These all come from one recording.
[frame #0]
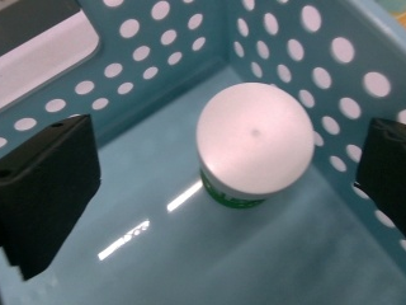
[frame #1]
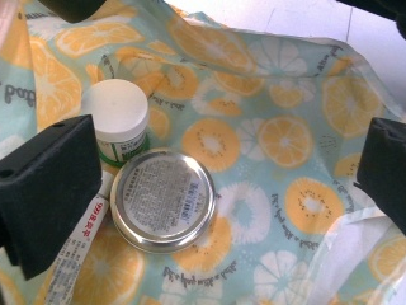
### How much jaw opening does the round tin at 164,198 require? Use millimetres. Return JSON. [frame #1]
{"result_mm": 68}

